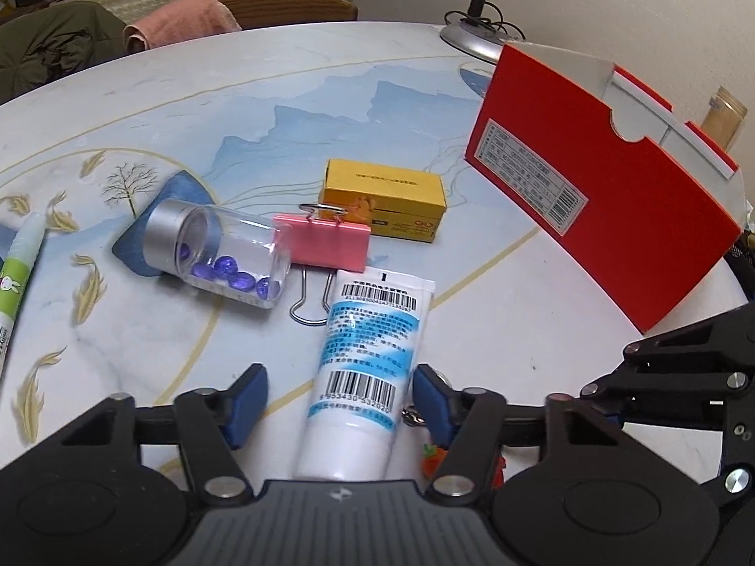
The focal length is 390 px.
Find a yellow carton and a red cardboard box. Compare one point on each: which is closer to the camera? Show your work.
Yellow carton: at (402, 203), depth ~ 21.7 cm
Red cardboard box: at (634, 191), depth ~ 19.2 cm
Depths: 19.2 < 21.7
Closer to the camera: red cardboard box
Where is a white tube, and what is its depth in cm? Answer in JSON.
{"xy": [380, 309], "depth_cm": 18.1}
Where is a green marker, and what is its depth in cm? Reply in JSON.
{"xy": [7, 295], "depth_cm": 15.4}
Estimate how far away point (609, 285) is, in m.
0.232
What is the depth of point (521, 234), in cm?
26.0
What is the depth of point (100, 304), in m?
0.180
